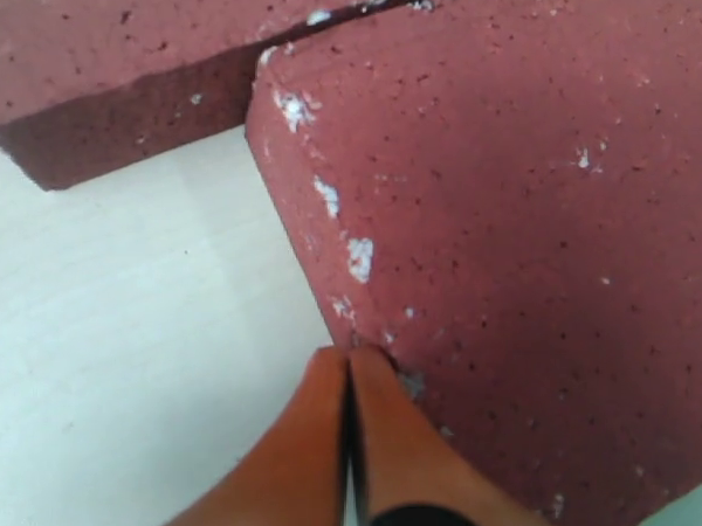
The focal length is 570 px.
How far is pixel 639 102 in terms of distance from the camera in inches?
5.31

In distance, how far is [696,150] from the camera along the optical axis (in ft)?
0.445

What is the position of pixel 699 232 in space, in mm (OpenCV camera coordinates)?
(77, -7, 131)

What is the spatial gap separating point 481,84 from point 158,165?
0.286ft

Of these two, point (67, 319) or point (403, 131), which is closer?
point (403, 131)

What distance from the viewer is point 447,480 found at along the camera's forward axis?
0.236 ft

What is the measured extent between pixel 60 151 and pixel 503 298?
10.0 centimetres

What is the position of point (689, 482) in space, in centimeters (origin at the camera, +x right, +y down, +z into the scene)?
(6.7, 4.4, 11.9)

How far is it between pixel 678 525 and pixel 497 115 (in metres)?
0.134

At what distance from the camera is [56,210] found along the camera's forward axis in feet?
0.484

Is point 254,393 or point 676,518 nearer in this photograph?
point 254,393

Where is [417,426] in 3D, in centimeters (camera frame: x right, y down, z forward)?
(1.0, 2.4, 8.6)

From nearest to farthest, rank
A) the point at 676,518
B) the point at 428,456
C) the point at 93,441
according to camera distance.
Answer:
1. the point at 428,456
2. the point at 93,441
3. the point at 676,518

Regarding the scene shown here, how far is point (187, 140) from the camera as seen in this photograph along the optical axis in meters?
0.156

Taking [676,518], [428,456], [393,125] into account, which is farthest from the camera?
[676,518]

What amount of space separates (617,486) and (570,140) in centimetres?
7.2

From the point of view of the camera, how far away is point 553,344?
0.118 m

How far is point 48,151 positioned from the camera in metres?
0.123

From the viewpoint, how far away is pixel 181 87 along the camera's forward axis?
0.124m

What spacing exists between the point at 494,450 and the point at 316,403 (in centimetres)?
4.0

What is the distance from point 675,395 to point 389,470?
3.05 inches

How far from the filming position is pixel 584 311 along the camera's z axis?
0.120 m
